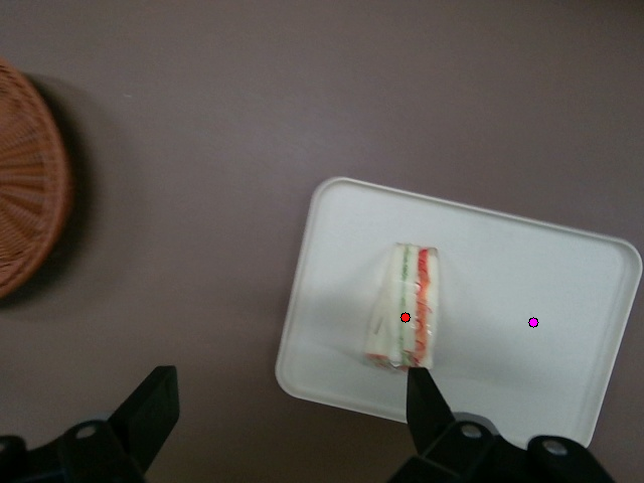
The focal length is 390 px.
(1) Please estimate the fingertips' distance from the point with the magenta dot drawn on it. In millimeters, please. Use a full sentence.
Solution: The separation between the fingertips and the point with the magenta dot drawn on it measures 382 millimetres.
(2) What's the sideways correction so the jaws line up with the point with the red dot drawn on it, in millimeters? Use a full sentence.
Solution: The side-to-side move that centers the gripper on the point with the red dot drawn on it is 92 millimetres to the right.
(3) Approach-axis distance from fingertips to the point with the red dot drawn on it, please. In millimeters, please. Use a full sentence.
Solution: The forward offset of the point with the red dot drawn on it from the gripper's fingertips along the tool axis is 212 millimetres.
